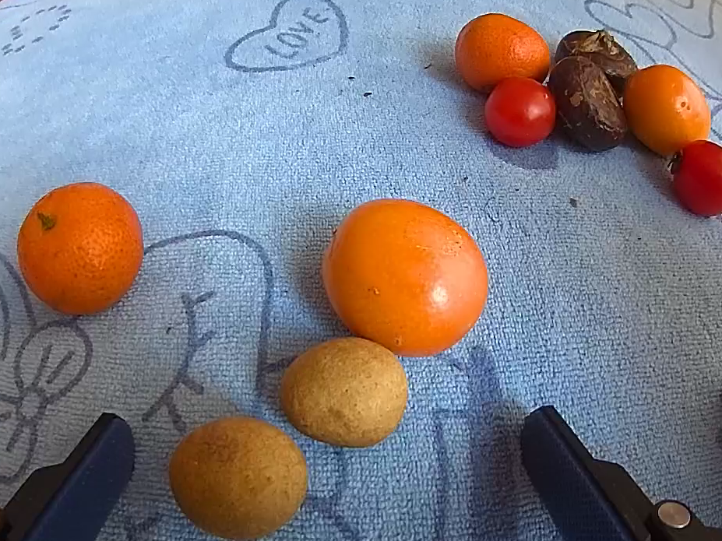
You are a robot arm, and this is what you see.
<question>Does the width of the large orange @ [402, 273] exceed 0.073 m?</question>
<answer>No</answer>
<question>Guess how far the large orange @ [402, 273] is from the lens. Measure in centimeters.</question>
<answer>10.4 cm</answer>
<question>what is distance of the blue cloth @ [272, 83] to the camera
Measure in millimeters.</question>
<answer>193 mm</answer>
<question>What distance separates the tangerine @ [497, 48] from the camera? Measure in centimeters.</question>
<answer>16.3 cm</answer>
